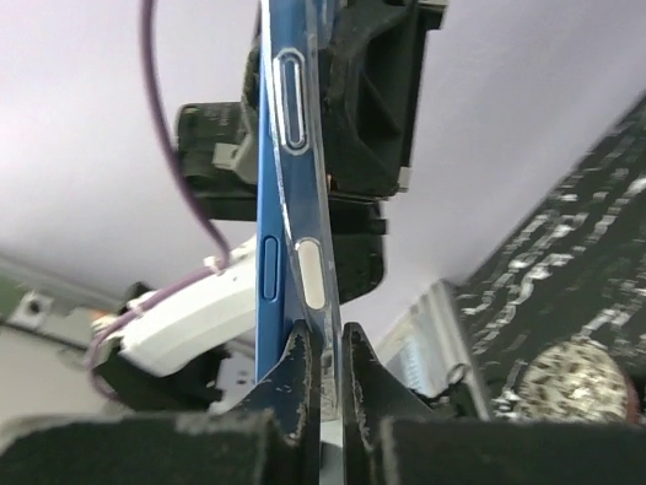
(1) Can you tell me whether the surface at (377,378) or the surface at (635,118) is closer to the camera?
Solution: the surface at (377,378)
(2) depth of the surface at (33,6)
Solution: 57.6 cm
(3) Compare the depth of the surface at (620,238) and the surface at (19,136). Which is farther?
Solution: the surface at (19,136)
(4) Could you estimate how far the surface at (163,22) is from the camera?
Solution: 58.6 cm
(5) The surface at (230,324) — depth?
Solution: 38.1 cm
(6) What distance is there between the surface at (163,22) and the surface at (19,136)?
Solution: 26.5 cm
